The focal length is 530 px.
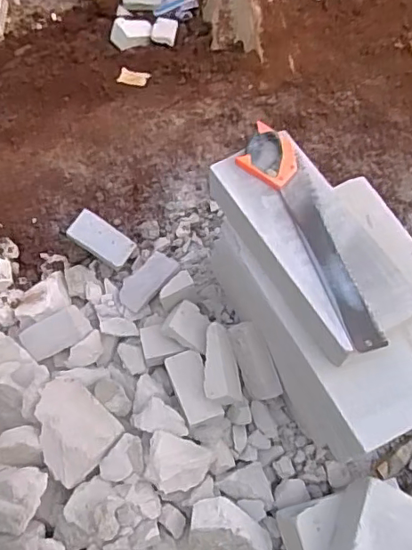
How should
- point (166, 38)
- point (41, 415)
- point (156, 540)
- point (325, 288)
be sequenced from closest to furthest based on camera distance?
point (325, 288)
point (156, 540)
point (41, 415)
point (166, 38)

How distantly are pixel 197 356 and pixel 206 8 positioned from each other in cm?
178.6

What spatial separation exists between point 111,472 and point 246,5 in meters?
1.878

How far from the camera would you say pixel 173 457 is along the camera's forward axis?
1253 mm

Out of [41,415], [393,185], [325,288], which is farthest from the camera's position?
[393,185]

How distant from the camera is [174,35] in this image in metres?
2.284

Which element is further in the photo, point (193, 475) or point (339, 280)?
point (193, 475)

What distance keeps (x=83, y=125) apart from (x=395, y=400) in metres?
1.482

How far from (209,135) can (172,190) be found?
23.2 centimetres

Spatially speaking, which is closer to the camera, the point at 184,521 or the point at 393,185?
the point at 184,521

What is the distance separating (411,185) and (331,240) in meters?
0.815

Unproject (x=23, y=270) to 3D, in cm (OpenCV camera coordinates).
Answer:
(-61.3, -1.1, 177.3)

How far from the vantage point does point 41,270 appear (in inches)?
69.46

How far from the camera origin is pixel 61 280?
1.680 m

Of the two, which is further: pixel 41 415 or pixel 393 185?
pixel 393 185

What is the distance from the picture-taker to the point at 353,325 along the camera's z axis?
102.2cm

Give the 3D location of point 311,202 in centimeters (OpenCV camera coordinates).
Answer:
(22.0, -14.8, 113.4)

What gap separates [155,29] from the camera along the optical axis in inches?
91.72

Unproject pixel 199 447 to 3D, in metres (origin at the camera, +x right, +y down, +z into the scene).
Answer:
(-0.016, 0.432, 1.301)

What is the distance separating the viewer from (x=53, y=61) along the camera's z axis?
7.239 feet

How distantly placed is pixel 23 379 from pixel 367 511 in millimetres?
1000

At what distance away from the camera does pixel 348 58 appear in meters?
2.043

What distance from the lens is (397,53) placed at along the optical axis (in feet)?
6.734
